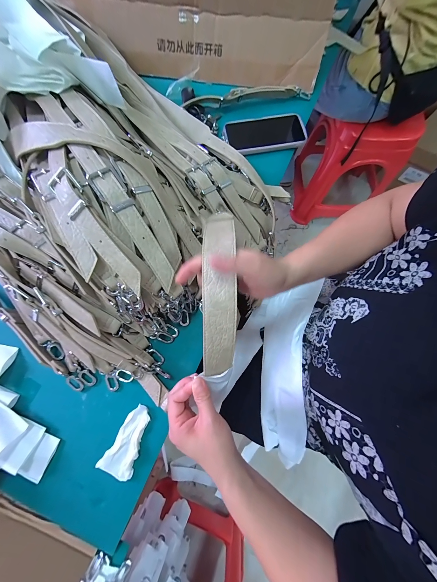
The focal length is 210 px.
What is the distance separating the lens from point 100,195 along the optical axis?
24.6cm

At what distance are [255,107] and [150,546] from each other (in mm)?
908

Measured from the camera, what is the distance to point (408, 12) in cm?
54.1

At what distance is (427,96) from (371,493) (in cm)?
109.1

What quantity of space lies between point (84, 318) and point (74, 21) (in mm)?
603

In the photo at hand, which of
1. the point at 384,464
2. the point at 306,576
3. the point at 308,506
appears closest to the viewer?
the point at 384,464

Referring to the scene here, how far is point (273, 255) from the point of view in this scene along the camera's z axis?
0.421 meters

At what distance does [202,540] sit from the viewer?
0.919 meters

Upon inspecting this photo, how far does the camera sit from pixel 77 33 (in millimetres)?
415

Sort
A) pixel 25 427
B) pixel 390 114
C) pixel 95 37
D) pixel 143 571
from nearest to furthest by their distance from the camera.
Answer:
pixel 25 427 < pixel 143 571 < pixel 95 37 < pixel 390 114

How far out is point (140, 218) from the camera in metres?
0.258

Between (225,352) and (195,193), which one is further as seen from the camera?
(195,193)

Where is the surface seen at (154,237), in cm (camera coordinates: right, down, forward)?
(-8.0, -6.7, 26.7)

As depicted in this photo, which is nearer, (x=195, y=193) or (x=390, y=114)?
(x=195, y=193)

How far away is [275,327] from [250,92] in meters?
0.515

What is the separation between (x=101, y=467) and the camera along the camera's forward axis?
1.004 feet

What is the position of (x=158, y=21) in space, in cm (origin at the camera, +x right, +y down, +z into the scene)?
(-13.0, -58.9, 46.8)

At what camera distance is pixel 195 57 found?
0.497 meters

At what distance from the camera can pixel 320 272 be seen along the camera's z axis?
28.9 centimetres

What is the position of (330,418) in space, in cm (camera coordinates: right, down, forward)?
(11.9, 13.6, 22.7)

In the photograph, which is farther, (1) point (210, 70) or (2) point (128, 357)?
(1) point (210, 70)

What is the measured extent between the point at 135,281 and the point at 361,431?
0.898 ft

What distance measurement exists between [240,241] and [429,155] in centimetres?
127.4
